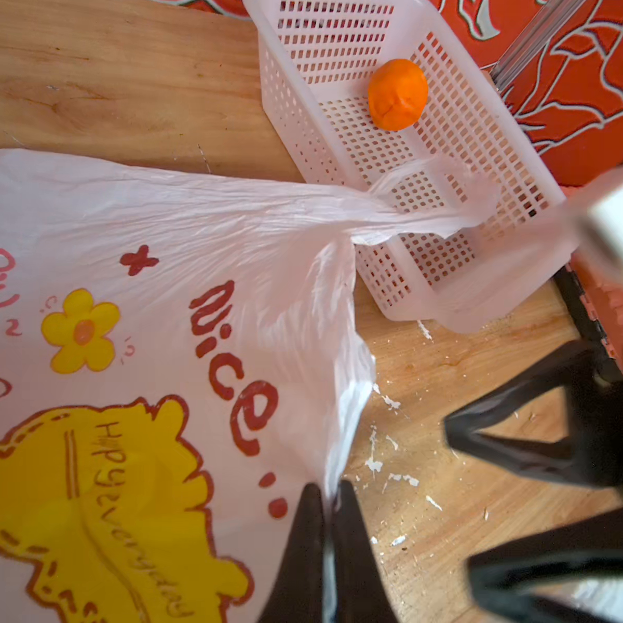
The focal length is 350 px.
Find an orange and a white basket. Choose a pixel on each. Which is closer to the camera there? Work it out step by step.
Orange: at (399, 85), depth ≈ 41.4 cm
White basket: at (402, 269), depth ≈ 26.3 cm
Compare the depths: 26.3 < 41.4
Answer: white basket
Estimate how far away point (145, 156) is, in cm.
32.1
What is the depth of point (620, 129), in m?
0.571
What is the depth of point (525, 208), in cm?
42.2
